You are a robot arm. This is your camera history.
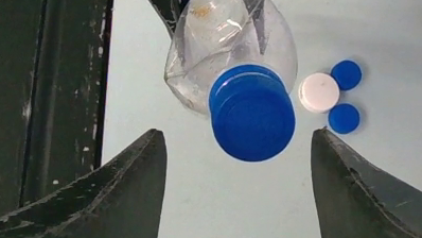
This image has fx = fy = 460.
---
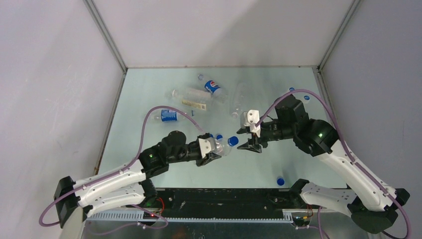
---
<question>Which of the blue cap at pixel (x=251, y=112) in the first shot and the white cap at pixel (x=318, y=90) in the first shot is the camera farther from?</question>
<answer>white cap</answer>
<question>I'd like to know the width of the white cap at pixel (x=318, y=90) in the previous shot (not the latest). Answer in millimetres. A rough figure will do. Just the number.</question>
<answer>43</answer>
